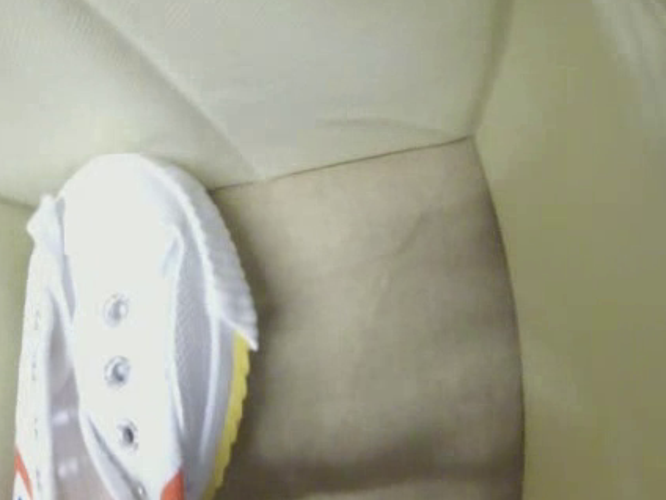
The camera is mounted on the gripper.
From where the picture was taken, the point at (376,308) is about 19 cm away.
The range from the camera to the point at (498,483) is 18 cm.
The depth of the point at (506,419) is 18 cm.
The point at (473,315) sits 19 cm from the camera.
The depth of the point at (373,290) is 19 cm.
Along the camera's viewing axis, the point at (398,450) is 19 cm out.
